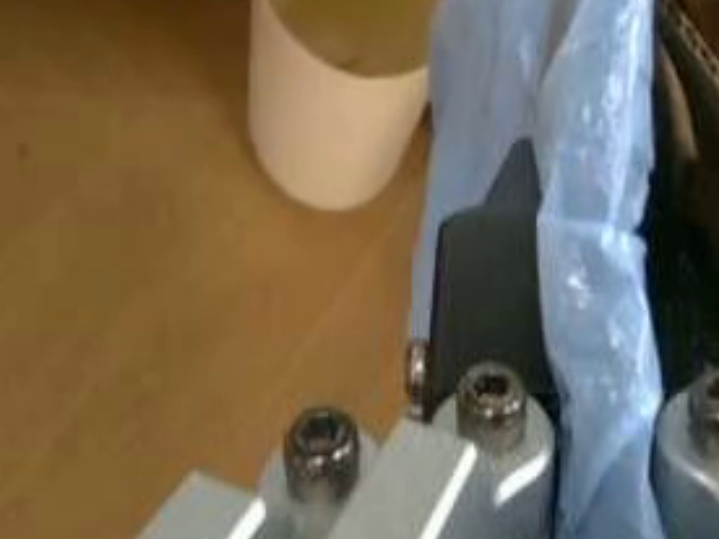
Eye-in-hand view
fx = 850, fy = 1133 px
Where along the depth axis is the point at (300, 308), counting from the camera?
38.4 inches, roughly.
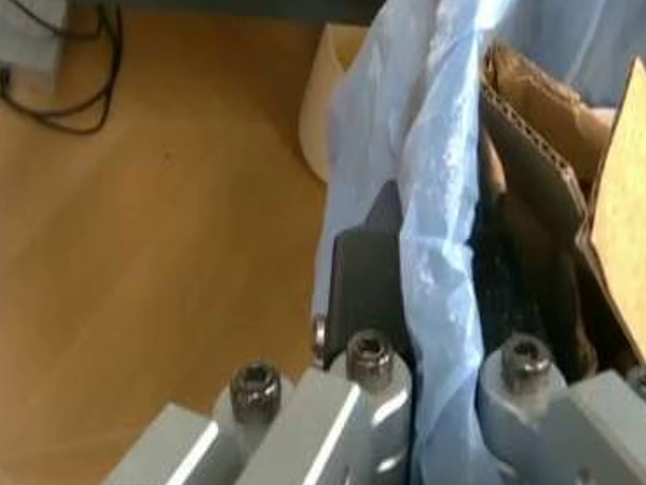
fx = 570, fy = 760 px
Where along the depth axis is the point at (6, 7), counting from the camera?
36.9 inches, roughly.
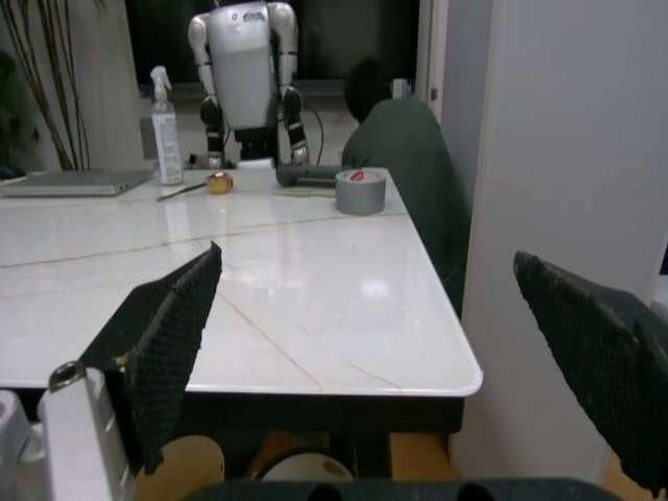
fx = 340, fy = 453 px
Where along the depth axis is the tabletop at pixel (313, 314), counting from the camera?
15.2 inches, roughly.
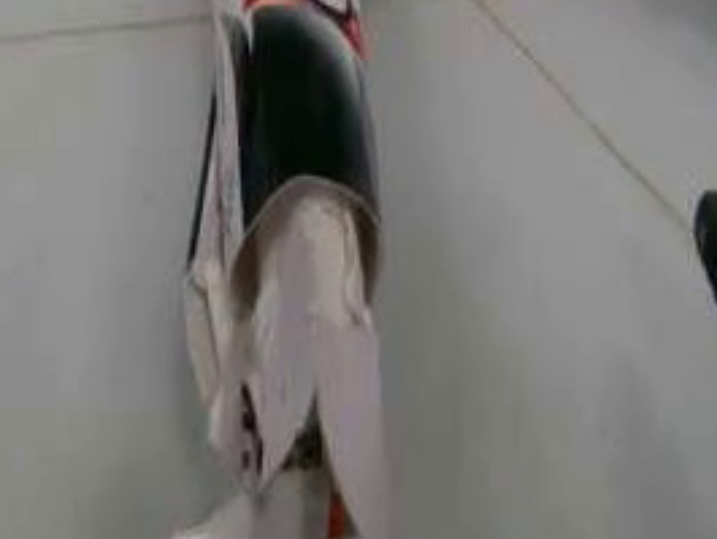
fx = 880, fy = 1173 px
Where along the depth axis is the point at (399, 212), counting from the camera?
6.3 inches, roughly.
